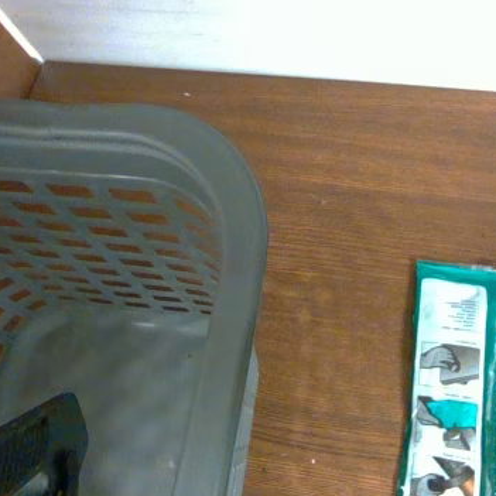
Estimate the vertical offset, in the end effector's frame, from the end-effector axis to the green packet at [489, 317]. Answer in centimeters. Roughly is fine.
Down 16 cm.

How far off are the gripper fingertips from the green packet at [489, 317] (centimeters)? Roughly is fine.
About 37 cm.

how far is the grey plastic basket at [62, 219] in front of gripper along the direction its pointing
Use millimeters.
About 178 mm.

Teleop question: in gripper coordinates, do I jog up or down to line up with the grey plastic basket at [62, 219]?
Down.

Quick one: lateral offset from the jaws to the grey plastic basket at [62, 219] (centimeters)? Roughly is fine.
Left 15 cm.

